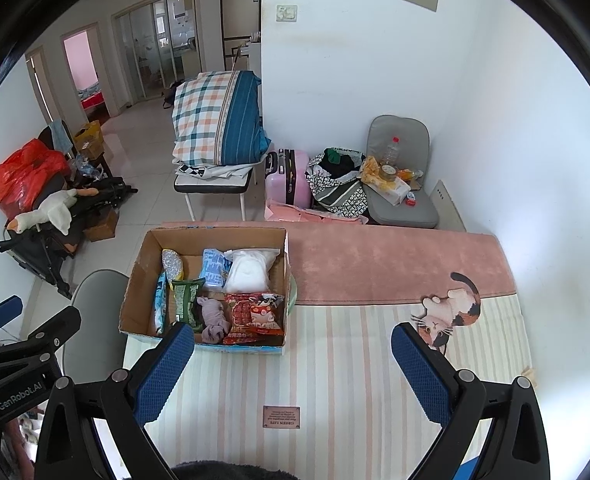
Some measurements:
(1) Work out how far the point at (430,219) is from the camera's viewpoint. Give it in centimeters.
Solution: 110.5 centimeters
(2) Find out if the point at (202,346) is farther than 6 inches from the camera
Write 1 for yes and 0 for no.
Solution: 1
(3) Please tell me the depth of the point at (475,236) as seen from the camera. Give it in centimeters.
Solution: 68.9 centimeters
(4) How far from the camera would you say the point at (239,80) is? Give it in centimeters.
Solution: 107.4 centimeters
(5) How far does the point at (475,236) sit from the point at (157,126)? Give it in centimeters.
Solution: 339.6 centimeters
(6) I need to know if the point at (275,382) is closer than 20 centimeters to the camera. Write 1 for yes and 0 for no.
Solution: 0
